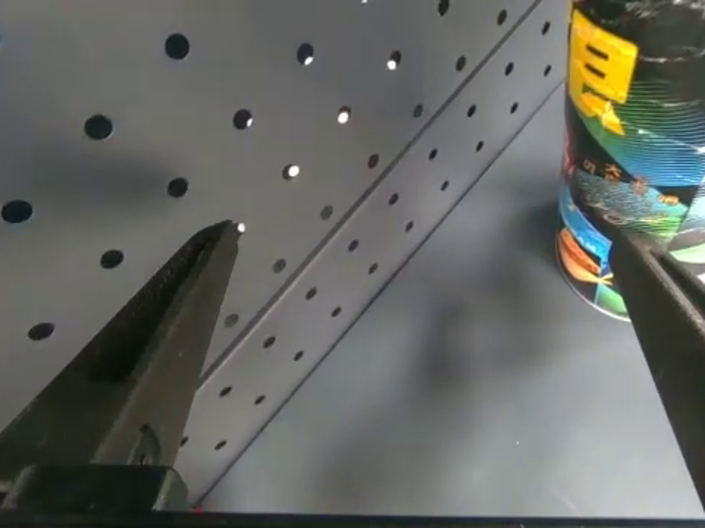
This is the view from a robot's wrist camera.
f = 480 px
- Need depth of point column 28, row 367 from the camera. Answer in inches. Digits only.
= 5.2
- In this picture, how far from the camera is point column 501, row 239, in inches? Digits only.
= 8.4
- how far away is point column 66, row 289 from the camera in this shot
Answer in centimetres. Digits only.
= 12.8
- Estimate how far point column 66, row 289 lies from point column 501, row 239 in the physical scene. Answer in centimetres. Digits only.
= 16.6
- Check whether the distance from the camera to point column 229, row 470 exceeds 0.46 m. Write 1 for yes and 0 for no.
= 0
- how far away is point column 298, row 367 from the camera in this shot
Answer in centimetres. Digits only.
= 21.5
